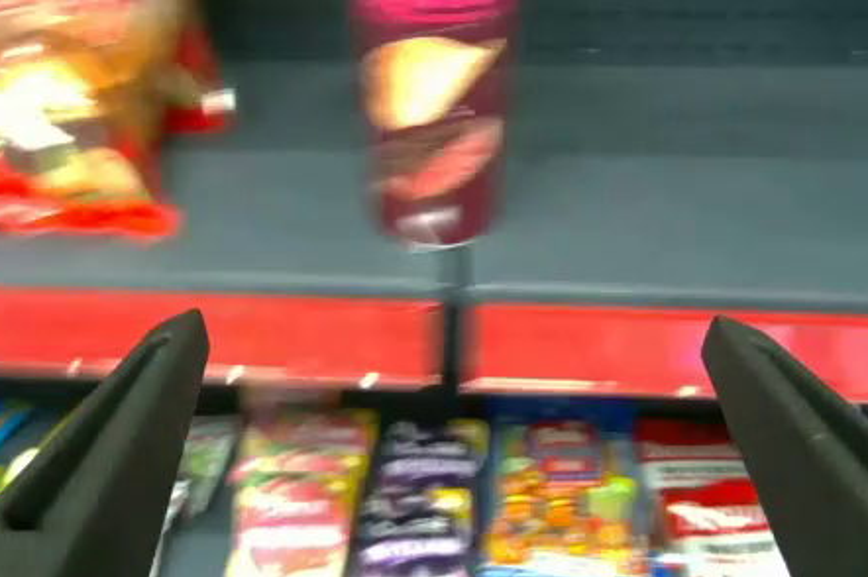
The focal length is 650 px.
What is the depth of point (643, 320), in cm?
29.5
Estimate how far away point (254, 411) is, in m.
0.785
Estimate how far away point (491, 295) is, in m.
0.303
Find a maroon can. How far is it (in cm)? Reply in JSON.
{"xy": [436, 42], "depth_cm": 25.9}
